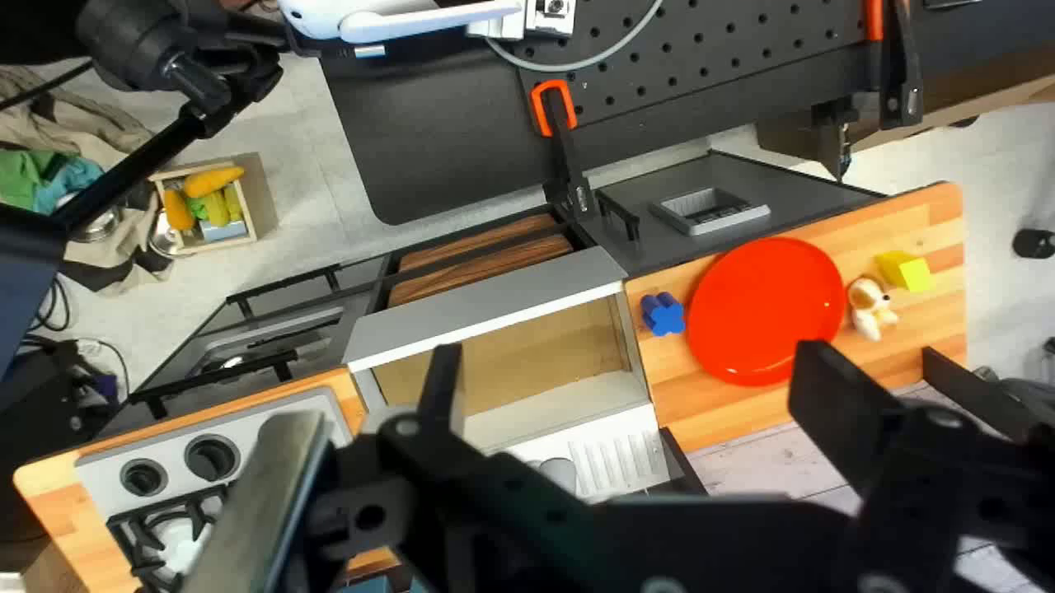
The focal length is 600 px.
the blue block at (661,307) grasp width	4.6cm
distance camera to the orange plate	71.1cm
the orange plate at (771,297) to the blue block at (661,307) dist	13.5cm
